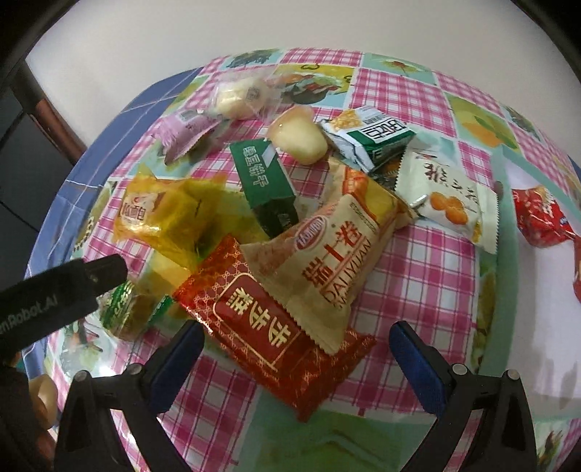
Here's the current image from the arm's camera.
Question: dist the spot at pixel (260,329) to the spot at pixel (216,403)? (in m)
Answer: 0.059

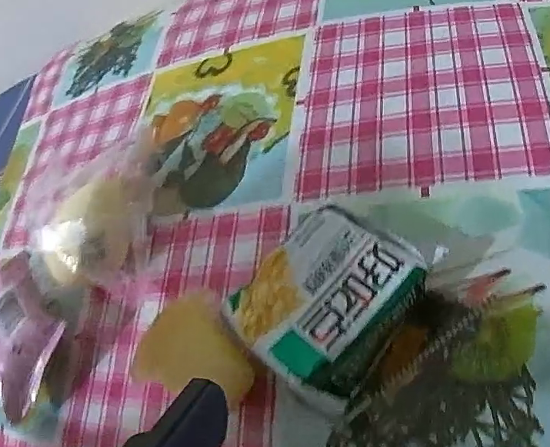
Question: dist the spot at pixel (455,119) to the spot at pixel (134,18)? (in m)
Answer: 0.309

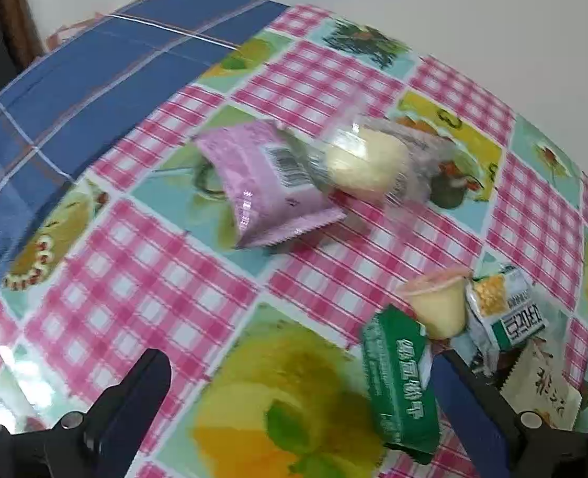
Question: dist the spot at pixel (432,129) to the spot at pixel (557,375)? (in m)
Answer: 0.237

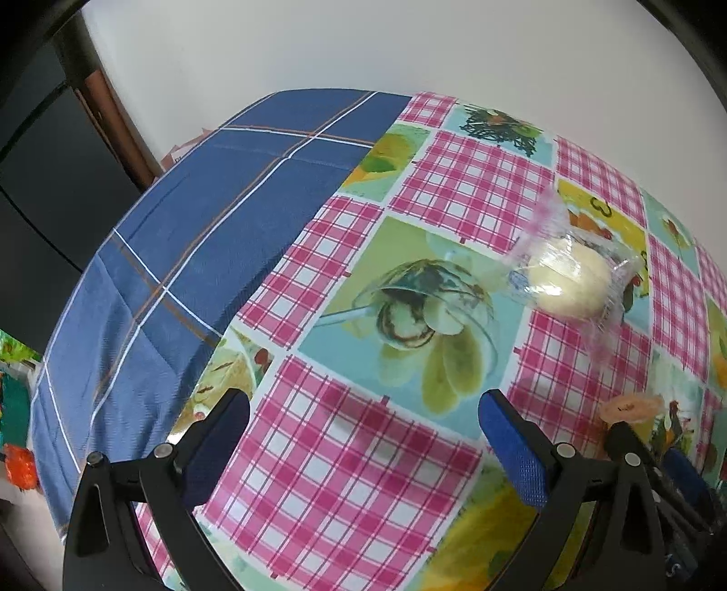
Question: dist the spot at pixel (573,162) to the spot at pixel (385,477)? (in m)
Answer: 0.324

